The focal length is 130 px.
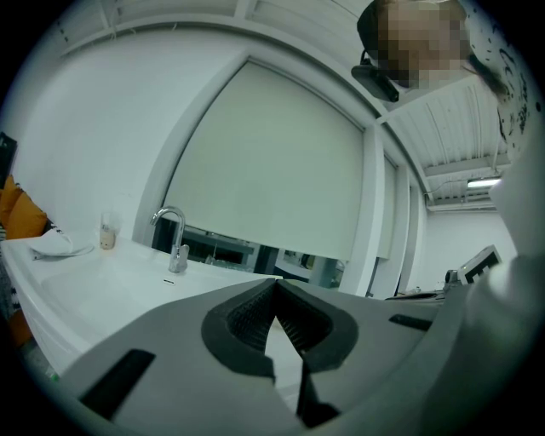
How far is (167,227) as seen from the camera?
29.51 inches

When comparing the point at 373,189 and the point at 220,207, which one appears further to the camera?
the point at 373,189

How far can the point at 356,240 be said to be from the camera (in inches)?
40.31

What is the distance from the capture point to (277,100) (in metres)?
0.824

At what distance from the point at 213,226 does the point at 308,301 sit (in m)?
0.730

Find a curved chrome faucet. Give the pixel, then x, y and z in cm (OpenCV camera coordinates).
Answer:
(178,258), at (-35.7, 16.2, 41.3)

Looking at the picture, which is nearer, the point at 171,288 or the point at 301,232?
the point at 171,288

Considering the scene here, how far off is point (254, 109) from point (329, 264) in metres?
1.547

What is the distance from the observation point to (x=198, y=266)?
1.651ft

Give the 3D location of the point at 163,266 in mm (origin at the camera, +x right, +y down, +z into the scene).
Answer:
(-441, 208, 411)

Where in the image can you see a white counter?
[94,285]

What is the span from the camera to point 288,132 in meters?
0.850

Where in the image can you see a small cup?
[106, 233]

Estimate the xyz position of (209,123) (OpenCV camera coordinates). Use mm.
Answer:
(-403, -603, 676)

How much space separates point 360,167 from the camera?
110.8cm

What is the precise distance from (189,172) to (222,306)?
807 mm

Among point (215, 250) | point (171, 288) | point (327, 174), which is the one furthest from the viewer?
point (215, 250)

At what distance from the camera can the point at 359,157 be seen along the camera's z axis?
1110 millimetres

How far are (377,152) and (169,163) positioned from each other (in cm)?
175.4

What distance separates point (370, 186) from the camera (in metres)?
1.027
